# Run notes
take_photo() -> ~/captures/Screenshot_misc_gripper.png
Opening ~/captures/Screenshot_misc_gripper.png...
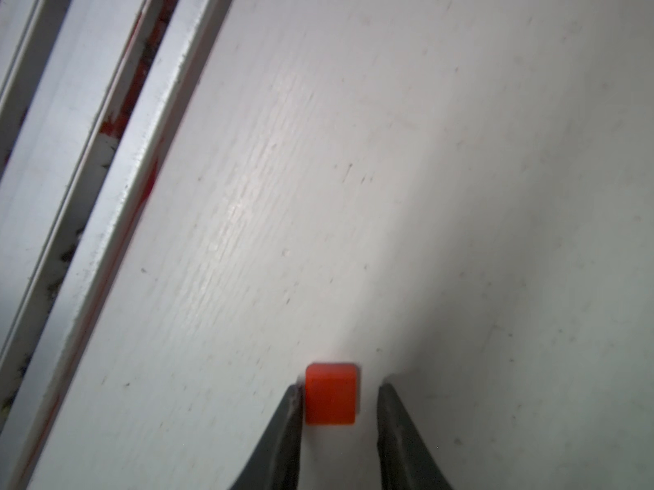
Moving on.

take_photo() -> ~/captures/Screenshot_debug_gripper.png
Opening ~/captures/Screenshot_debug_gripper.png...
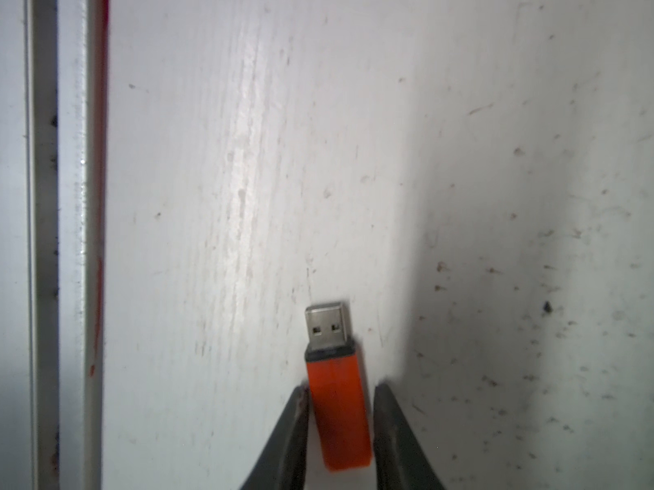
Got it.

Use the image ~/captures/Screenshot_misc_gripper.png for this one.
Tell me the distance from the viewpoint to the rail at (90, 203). 9.8cm, roughly.
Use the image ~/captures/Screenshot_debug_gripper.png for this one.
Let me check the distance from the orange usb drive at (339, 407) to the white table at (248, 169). I'd say 7.8cm.
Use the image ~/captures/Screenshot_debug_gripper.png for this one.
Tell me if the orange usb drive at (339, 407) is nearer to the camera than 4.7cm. no
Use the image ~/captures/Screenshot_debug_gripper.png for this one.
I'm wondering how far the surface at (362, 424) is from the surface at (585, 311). 8.3cm or so.
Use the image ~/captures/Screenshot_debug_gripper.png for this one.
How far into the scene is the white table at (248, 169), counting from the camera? 9.0cm or so.
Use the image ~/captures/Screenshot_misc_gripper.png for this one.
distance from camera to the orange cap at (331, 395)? Looks like 9.4cm.
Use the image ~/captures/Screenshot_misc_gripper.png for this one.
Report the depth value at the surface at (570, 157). About 9.2cm.
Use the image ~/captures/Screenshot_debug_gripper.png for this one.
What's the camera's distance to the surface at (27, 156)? Maybe 9.3cm.
